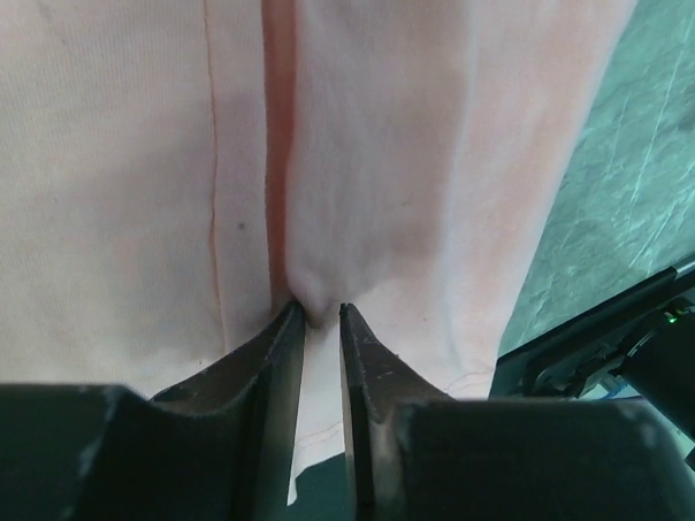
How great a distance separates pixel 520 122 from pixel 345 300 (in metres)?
0.08

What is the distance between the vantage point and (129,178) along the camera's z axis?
0.337ft

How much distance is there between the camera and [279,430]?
9.1 centimetres

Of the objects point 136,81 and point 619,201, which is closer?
point 136,81

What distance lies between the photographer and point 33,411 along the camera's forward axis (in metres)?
0.03

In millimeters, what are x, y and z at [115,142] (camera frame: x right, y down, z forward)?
(-51, -26, 97)

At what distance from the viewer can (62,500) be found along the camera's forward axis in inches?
1.14

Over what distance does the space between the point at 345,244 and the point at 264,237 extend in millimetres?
27

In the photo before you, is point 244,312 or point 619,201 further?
point 619,201

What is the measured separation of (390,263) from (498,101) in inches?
2.43

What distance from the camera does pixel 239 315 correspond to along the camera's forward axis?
13.9cm

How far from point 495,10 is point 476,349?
14.3cm

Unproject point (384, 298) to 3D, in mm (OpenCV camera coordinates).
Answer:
(14, 14, 165)

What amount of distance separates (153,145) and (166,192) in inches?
0.48

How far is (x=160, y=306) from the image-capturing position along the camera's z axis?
125mm

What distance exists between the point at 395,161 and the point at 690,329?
0.839 feet

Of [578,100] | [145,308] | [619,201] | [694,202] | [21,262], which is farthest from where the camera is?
[694,202]

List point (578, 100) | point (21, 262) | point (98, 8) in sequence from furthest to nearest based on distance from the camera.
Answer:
point (578, 100) > point (21, 262) > point (98, 8)

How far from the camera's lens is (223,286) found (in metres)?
0.13

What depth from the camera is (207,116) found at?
10.2cm

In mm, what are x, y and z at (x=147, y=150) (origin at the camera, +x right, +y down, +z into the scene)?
(-45, -25, 101)

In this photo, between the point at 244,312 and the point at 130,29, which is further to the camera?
the point at 244,312

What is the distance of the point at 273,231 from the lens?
0.418 ft
